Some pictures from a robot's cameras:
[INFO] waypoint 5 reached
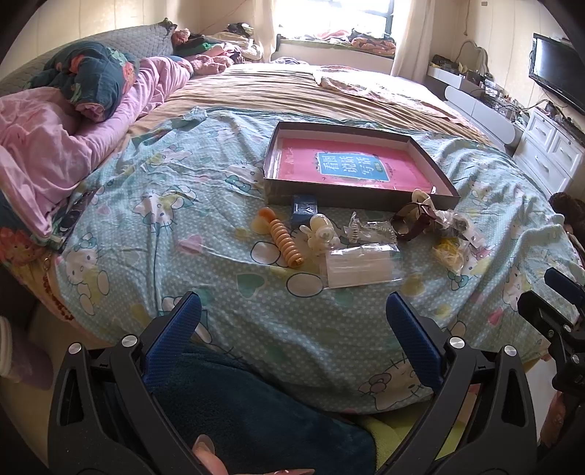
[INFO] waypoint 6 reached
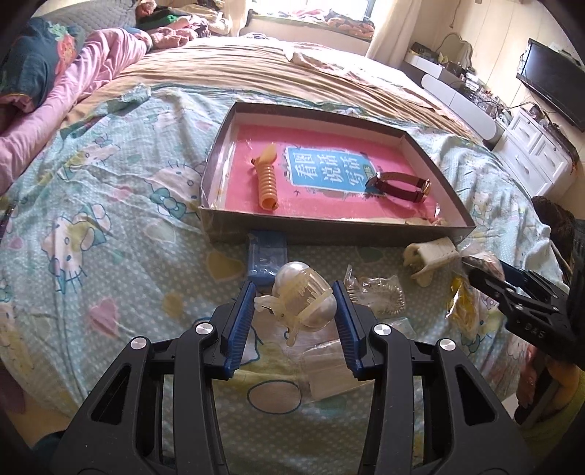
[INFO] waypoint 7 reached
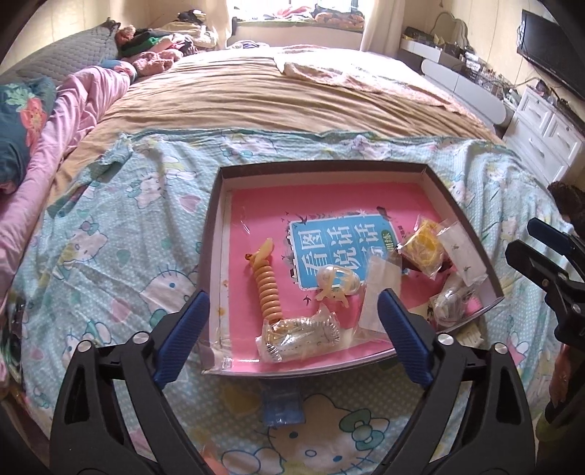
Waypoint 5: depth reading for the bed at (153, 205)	28.9 centimeters
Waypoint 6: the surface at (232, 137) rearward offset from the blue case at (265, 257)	12.3 centimeters
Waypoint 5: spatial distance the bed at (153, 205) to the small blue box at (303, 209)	22.2 centimeters
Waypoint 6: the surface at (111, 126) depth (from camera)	27.6 centimeters
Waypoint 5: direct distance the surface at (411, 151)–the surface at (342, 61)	259.8 centimeters
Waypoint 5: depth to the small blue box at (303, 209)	26.1 centimeters
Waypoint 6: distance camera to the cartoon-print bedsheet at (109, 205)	18.1 centimeters
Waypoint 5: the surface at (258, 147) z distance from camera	40.3 centimeters
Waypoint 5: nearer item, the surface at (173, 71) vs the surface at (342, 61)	The surface at (173, 71)
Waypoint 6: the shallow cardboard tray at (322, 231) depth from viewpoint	17.7 centimeters
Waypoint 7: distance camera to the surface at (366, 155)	33.8 centimeters
